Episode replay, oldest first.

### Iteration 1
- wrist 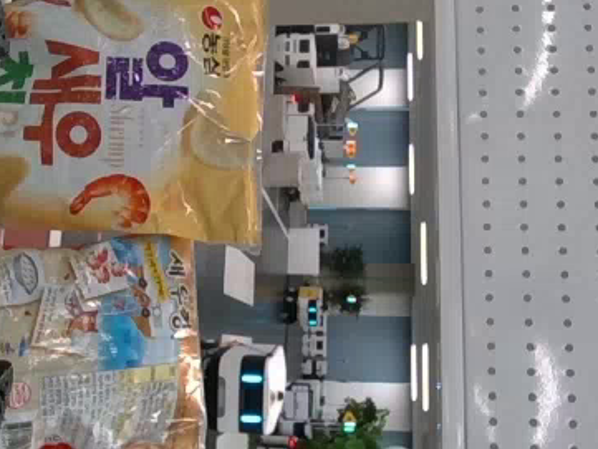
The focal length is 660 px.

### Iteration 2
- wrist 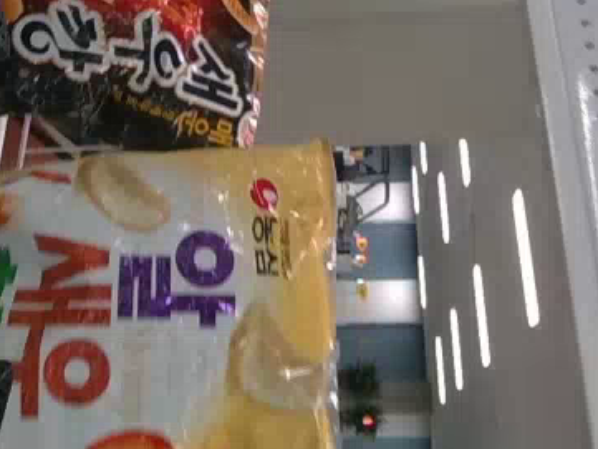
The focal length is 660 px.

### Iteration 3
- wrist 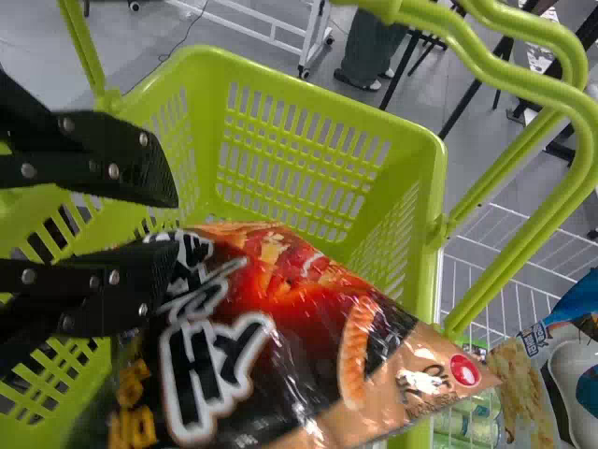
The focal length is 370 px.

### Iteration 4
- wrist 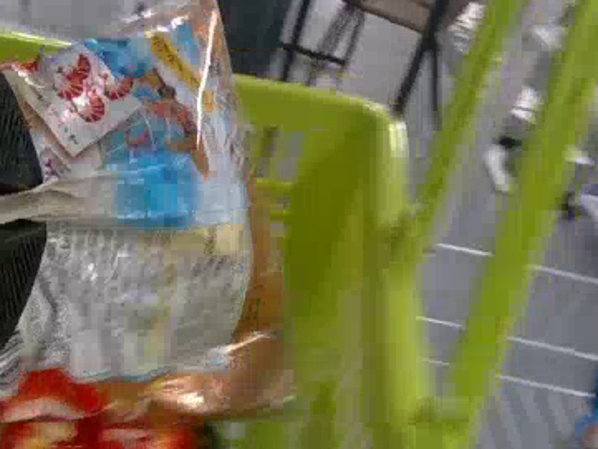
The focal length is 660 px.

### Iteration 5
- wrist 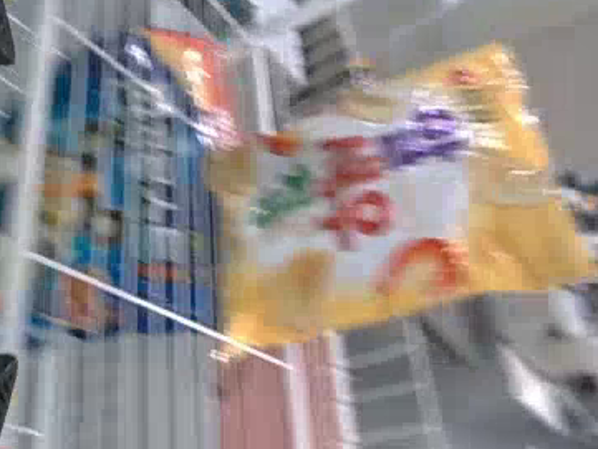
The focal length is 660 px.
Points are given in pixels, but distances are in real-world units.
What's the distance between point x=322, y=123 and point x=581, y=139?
About 81.4 inches.

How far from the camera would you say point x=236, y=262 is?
About 17.4 inches.

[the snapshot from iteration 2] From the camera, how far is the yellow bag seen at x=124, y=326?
About 11.1 inches.

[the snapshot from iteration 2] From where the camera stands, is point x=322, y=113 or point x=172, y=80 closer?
Point x=172, y=80.

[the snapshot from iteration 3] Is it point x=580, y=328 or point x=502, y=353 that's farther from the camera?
Point x=502, y=353.

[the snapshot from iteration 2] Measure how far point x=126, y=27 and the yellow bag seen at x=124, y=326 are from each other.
About 6.5 inches.

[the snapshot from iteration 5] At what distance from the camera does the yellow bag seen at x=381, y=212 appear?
About 16.2 inches.

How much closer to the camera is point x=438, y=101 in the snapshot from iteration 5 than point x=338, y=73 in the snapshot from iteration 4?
82.1 inches.

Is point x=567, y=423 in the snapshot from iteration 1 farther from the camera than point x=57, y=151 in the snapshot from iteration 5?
No.

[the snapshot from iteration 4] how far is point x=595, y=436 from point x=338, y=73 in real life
About 88.4 inches.

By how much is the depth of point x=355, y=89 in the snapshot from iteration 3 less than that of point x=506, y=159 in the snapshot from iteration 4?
22.5 inches.

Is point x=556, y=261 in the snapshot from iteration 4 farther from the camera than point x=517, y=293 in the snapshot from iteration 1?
Yes.

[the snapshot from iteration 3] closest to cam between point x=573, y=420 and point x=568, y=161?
Point x=573, y=420.

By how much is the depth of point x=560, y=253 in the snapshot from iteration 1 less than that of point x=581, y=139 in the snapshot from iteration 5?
72.0 inches.

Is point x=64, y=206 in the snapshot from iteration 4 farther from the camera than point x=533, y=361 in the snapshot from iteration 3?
No.

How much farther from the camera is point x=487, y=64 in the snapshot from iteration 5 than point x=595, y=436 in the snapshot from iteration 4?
2.4 inches.

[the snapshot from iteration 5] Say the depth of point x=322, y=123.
About 17.7 inches.

